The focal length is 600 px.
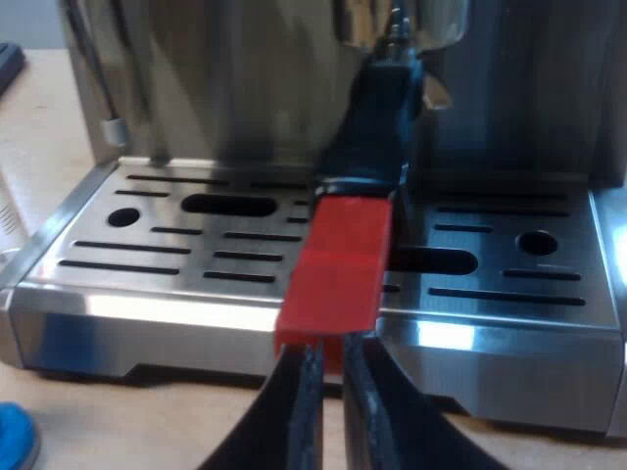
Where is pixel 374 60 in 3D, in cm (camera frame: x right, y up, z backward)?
(1.9, 6.8, -21.9)

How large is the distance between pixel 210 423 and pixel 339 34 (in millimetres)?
192

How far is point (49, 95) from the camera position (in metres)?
0.611

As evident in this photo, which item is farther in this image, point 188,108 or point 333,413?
point 188,108

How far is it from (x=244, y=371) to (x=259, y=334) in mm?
26

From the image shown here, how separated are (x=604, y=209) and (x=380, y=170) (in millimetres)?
198

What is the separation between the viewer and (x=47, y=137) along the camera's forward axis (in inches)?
21.31

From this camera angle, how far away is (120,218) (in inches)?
13.42

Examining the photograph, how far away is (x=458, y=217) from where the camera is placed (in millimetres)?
312

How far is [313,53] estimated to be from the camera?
314 millimetres

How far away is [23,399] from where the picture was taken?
12.51 inches

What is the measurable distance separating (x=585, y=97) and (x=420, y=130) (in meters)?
0.083

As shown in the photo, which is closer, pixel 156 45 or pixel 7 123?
pixel 156 45

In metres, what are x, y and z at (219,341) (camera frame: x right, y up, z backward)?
(-0.048, -0.044, -0.278)

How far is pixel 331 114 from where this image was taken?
0.335m

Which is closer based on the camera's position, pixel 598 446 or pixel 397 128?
pixel 397 128

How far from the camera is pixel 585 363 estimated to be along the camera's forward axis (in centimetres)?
24.2
